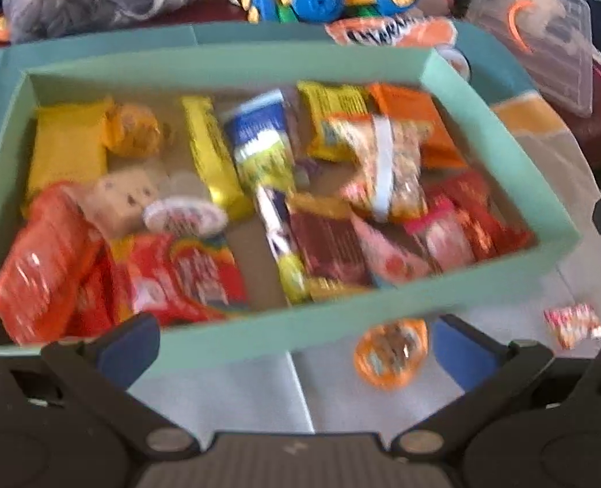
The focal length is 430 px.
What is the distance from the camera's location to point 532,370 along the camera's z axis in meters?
0.080

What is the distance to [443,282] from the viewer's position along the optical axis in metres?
0.222

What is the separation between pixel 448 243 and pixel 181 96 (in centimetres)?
24.5

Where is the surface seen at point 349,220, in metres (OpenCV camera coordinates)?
(0.031, -0.015, 0.273)

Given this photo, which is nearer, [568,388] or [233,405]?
[568,388]

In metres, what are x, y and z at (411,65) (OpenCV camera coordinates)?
(0.111, -0.174, 0.387)

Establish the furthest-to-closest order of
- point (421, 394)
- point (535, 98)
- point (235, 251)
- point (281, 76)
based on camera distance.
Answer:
point (535, 98), point (281, 76), point (235, 251), point (421, 394)

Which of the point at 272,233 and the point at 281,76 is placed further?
the point at 281,76

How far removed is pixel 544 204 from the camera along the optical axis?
0.944 feet

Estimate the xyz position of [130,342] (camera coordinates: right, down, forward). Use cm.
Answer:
(-4.6, 2.8, 10.9)

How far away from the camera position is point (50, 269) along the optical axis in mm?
207

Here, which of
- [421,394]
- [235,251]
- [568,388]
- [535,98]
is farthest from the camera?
[535,98]

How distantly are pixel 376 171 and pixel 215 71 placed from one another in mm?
168

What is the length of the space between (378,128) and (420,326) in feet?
0.428

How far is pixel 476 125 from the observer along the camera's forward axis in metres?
0.347

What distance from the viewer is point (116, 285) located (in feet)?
0.689

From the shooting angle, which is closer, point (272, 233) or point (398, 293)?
point (398, 293)

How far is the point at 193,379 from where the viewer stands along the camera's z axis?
0.225m

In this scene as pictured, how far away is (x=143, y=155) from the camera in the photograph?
0.294 m

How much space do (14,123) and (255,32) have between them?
287 millimetres

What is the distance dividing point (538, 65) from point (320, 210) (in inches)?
26.01

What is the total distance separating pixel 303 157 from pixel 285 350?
0.146m

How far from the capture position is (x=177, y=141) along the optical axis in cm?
31.8
